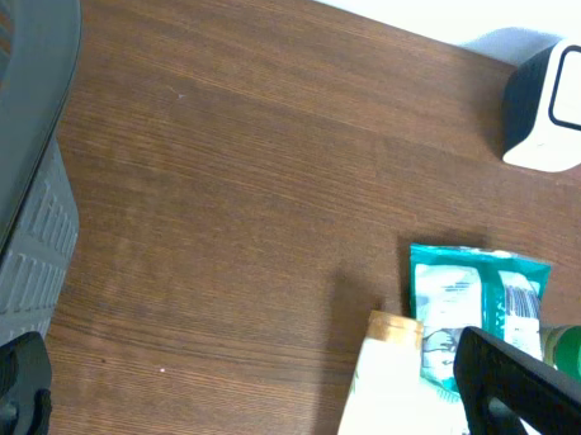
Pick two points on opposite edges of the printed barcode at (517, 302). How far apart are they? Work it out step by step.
Actual size ~ 3.3 cm
Edges: (506, 302), (538, 302)
Apparent size = 538 - 506 = 32 px
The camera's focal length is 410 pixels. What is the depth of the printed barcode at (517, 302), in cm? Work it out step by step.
Distance from the camera = focal length * actual size / apparent size = 410 * 3.3 / 32 = 42.3 cm
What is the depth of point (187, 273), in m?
0.388
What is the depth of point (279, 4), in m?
0.480
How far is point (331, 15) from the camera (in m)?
0.491
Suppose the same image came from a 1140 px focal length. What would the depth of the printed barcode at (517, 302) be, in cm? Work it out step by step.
Distance from the camera = focal length * actual size / apparent size = 1140 * 3.3 / 32 = 117.6 cm
